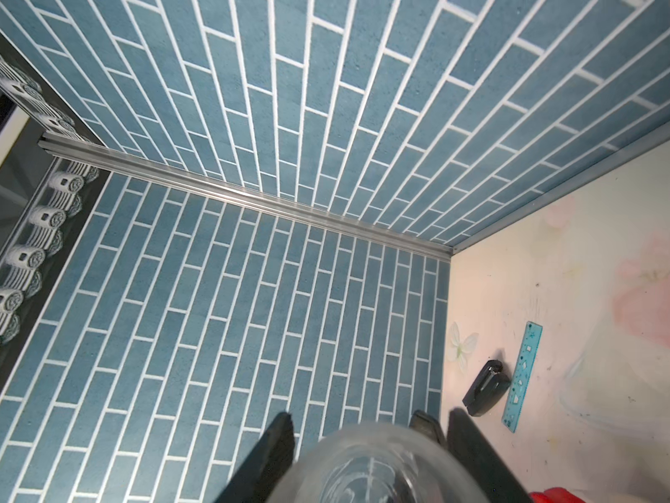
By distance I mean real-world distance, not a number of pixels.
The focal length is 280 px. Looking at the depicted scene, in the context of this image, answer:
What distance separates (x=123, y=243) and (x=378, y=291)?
57.2 centimetres

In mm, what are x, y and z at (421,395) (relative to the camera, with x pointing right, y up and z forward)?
(211, -324, 652)

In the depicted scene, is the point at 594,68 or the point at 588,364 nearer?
the point at 594,68

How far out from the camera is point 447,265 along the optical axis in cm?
74.4

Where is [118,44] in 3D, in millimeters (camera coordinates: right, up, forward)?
(-279, 251, 410)

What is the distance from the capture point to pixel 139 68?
1.443 ft

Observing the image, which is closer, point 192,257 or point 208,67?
point 208,67

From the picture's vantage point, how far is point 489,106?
352mm

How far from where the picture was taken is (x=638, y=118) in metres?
0.322

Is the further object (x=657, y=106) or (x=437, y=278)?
(x=437, y=278)

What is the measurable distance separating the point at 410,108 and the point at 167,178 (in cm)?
56.3

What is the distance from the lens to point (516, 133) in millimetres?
379

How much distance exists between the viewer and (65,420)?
0.559 meters

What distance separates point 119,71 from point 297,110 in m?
0.258

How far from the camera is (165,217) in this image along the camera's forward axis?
2.227 ft

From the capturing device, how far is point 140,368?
597mm

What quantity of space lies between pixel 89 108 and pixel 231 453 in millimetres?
648

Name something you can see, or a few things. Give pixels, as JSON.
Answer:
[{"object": "clear jar", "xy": [375, 470]}]
